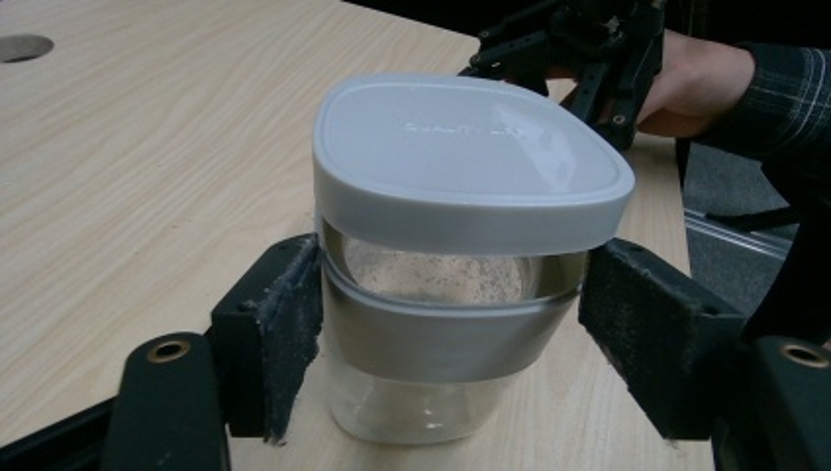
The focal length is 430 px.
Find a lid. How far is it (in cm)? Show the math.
Position in the image: (463, 169)
Edge pixels: (313, 160), (629, 169)
Size in the image = sqrt((629 - 313)^2 + (169 - 160)^2) = 316 px
Physical size ≈ 6.4 cm
Depth = focal length * physical size / size in the image = 430 * 6.4 / 316 = 8.7 cm
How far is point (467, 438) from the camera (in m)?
0.18
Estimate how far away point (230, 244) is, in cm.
22.9
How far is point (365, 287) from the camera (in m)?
0.09
